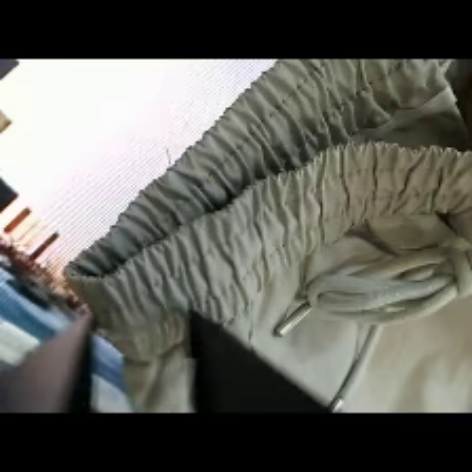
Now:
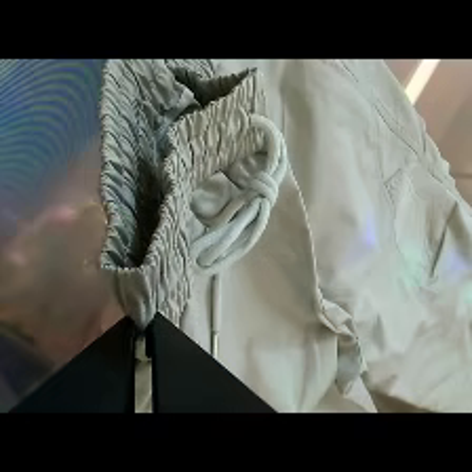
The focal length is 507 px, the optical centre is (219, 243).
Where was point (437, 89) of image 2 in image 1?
out of view
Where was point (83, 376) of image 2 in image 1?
on the gripper
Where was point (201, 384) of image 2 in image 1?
on the gripper
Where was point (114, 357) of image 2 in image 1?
on the gripper
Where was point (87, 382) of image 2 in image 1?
on the gripper
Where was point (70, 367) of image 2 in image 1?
on the gripper
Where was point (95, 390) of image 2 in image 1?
on the gripper
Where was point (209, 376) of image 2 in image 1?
on the gripper
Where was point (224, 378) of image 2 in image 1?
on the gripper
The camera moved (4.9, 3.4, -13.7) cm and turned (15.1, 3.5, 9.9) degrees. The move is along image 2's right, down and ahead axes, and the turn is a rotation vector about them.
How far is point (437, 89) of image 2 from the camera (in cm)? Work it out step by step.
In image 1: out of view, so can't triangulate
Depth by eye ≈ 47.9 cm
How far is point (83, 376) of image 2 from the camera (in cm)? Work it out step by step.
In image 1: it moves with the camera, so can't triangulate
Depth by eye ≈ 11.3 cm
